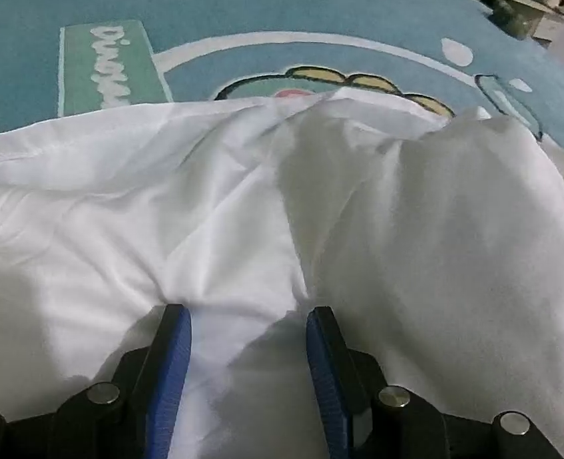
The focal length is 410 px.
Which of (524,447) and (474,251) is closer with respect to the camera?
(524,447)

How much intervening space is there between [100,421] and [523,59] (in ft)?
1.632

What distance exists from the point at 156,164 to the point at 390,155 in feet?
0.292

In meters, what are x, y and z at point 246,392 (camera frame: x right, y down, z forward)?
(-0.009, 0.045, 0.108)

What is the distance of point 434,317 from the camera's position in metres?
0.106

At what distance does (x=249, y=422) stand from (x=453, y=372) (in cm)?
5.6

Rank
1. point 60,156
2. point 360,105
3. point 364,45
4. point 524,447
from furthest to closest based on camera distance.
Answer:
point 364,45 > point 360,105 > point 60,156 > point 524,447

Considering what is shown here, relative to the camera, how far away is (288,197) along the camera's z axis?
0.147 metres

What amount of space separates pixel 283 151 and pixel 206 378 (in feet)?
0.300

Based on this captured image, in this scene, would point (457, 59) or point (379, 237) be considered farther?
point (457, 59)

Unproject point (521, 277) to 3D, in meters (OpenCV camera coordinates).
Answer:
(0.066, 0.013, 0.100)

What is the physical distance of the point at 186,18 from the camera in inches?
10.33

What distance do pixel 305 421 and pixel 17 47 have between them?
26.1 cm

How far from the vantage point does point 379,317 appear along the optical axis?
11.5cm

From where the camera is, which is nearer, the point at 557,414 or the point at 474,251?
the point at 557,414

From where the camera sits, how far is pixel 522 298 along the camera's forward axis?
3.81 inches

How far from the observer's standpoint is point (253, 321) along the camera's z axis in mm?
122

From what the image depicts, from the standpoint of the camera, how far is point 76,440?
6.1cm

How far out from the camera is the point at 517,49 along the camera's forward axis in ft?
1.311

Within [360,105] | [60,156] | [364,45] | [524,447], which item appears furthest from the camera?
[364,45]

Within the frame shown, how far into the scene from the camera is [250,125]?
169 millimetres

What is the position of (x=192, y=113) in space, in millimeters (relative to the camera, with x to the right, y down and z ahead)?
(-40, -52, 178)
